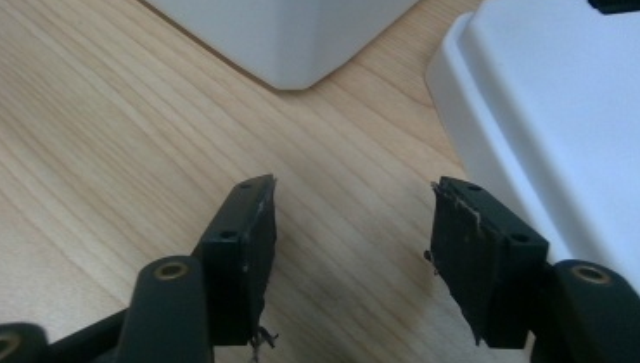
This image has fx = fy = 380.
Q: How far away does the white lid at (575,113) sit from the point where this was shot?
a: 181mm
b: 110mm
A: b
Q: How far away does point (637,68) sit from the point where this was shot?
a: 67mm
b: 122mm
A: b
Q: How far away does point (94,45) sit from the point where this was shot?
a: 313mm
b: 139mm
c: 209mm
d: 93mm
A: b
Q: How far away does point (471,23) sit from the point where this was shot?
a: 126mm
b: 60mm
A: a
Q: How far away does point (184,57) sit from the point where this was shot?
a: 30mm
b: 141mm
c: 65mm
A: b
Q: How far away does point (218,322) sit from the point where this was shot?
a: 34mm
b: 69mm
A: b
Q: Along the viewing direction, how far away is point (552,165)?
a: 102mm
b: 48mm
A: a
